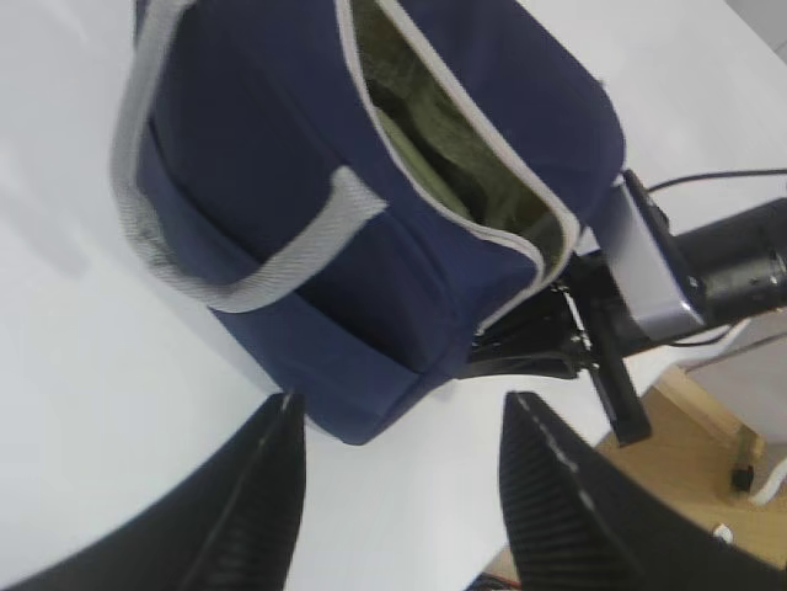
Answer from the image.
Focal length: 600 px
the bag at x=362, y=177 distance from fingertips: 10.4cm.
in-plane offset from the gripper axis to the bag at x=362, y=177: 1.3cm left, 3.1cm up.
